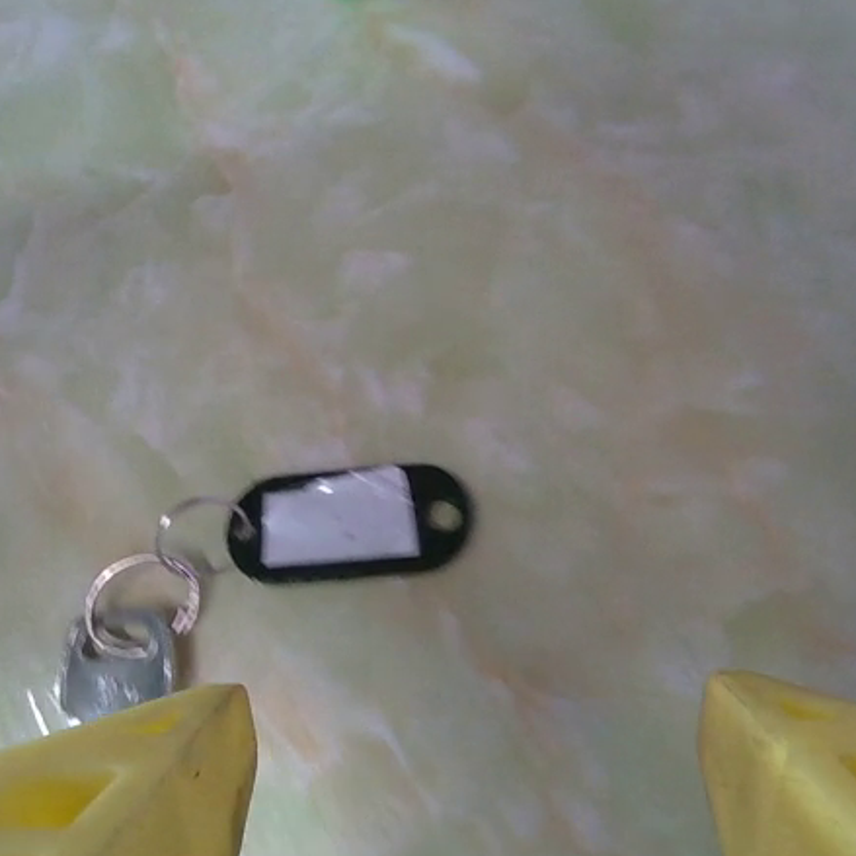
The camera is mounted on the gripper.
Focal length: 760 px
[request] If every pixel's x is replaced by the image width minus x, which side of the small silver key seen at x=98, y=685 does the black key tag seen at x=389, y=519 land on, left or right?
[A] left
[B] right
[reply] A
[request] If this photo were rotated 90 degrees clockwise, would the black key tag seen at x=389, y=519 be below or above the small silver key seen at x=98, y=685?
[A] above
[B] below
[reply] B
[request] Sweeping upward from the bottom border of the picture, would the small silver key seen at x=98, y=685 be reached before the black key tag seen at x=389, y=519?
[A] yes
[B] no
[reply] A
